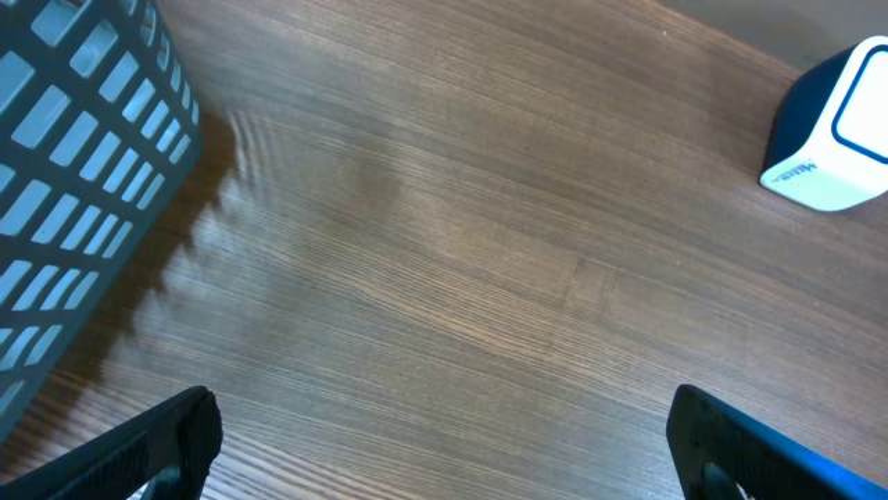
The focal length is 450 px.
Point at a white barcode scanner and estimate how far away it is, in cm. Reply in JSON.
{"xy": [827, 147], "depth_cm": 37.0}
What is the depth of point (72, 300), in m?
0.269
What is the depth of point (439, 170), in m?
0.378
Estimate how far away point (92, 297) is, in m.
0.295
